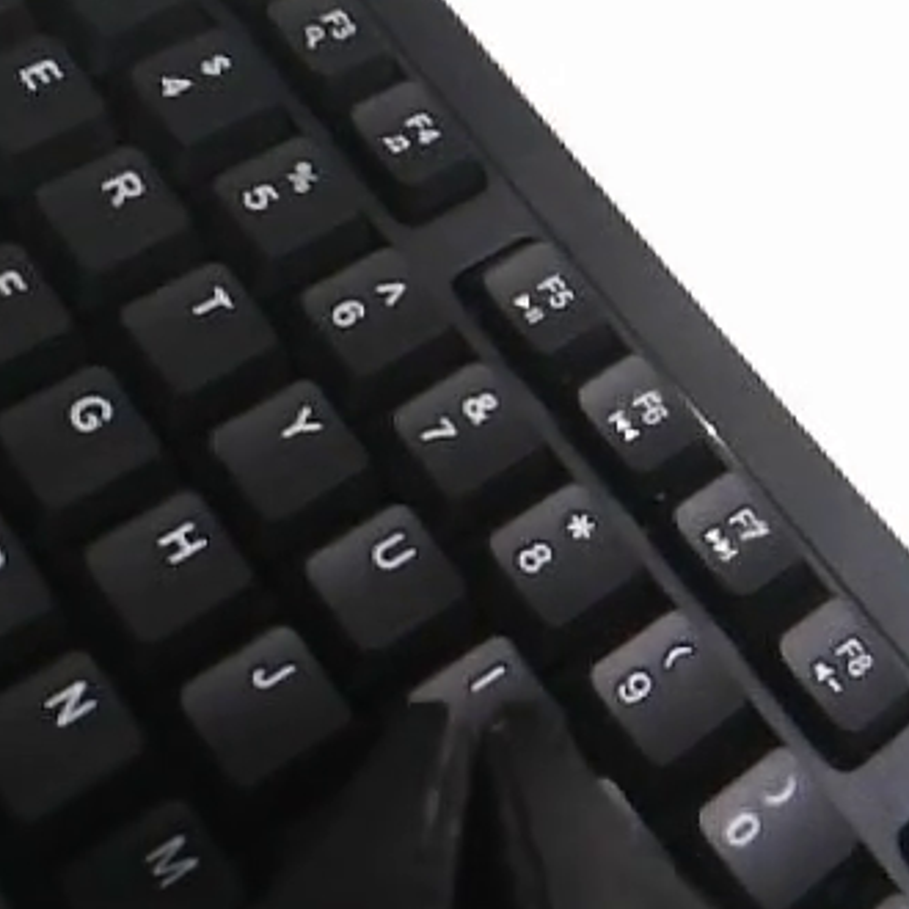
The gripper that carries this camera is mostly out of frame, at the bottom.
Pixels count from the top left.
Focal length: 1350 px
<question>How should I move — left/right, up/down — so the gripper aims at the keyboard at (x=133, y=375)? Report lengths in cm.</question>
<answer>left by 3.8, then up by 3.1</answer>
<question>how much further forward from fingertips to the keyboard at (x=133, y=375)
Report lengths in cm.</question>
<answer>5.3</answer>
